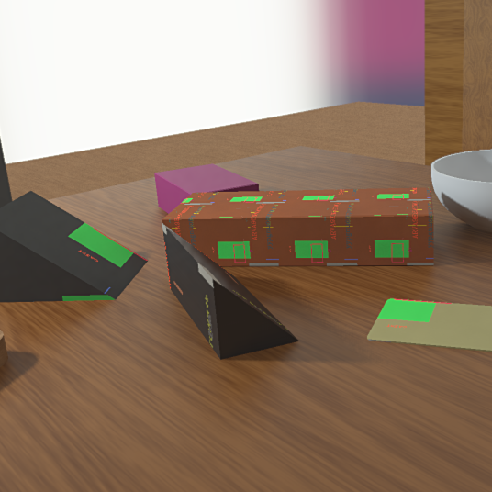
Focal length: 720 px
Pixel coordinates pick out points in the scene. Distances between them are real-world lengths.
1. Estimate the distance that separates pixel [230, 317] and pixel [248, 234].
About 5 inches.
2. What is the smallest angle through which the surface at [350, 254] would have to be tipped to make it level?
About 90 deg.
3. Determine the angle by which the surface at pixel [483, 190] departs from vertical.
About 3 deg.
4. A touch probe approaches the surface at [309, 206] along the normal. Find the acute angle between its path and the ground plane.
About 90 deg.
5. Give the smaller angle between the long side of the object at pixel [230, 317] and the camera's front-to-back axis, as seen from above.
About 17 deg.
